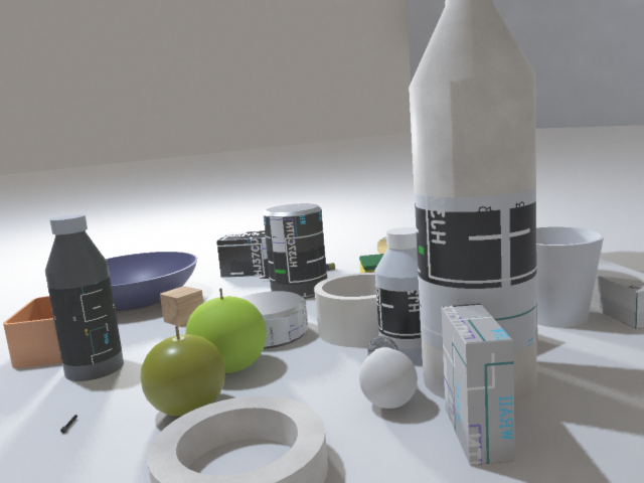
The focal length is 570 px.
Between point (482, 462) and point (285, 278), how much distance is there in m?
0.385

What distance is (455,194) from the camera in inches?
15.27

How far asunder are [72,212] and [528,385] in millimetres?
1606

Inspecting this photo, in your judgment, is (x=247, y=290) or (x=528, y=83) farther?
(x=247, y=290)

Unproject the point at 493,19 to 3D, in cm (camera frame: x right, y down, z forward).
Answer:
(11.5, -14.9, 38.0)

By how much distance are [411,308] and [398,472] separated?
162mm

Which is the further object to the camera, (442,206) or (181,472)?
(442,206)

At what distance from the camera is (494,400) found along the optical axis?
0.339 m

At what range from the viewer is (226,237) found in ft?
2.735

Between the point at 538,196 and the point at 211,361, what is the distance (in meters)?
1.071

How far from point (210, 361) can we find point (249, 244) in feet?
1.314

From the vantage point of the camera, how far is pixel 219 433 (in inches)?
15.42

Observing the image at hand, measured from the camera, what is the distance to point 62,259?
1.635 feet

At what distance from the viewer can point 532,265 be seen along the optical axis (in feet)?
1.340

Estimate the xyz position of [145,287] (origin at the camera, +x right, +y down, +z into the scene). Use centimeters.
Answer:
(-21.0, 5.4, 67.4)

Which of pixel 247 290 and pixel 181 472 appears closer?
pixel 181 472

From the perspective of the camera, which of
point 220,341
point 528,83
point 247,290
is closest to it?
point 528,83

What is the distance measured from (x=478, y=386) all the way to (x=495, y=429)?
0.099 ft

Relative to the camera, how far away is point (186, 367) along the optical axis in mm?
414

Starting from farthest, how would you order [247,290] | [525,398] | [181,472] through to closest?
[247,290]
[525,398]
[181,472]

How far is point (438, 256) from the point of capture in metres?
0.407

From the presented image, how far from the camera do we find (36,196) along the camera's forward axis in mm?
2353

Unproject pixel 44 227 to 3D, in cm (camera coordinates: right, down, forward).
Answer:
(-71.9, -3.5, 147.0)
